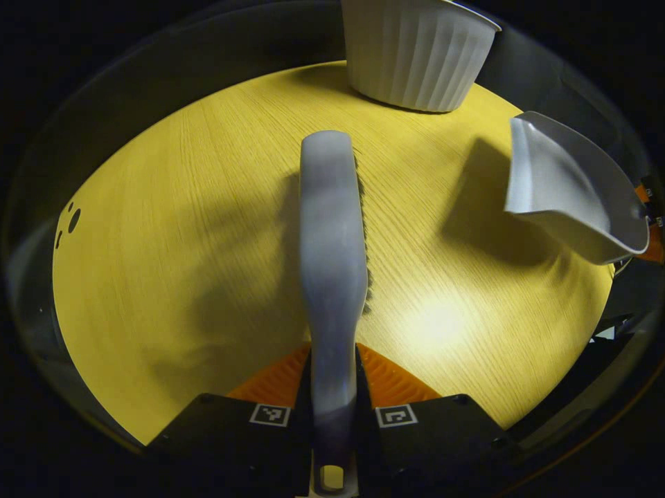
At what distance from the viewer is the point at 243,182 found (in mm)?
144

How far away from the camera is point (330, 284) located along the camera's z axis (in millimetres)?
98

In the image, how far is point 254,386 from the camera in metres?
0.075

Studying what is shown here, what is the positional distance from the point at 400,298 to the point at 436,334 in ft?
0.113

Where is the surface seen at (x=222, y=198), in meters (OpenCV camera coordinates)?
(-0.078, -0.041, 0.141)

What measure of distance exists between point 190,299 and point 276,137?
0.504ft

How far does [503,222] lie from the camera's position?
13.4 cm

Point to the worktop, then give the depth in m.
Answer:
[170,242], 0.131 m

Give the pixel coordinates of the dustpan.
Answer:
(569, 190)

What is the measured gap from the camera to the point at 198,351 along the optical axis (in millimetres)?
109

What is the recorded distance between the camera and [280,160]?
150 mm

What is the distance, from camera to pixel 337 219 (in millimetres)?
108

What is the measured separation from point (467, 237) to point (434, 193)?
0.042m

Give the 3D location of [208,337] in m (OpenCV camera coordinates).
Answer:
(-0.078, 0.062, 0.112)

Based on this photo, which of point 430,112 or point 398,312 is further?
point 430,112

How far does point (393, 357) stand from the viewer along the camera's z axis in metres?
0.108

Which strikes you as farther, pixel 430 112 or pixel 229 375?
pixel 430 112

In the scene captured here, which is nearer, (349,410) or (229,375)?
(349,410)

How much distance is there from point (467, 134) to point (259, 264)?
23.2cm
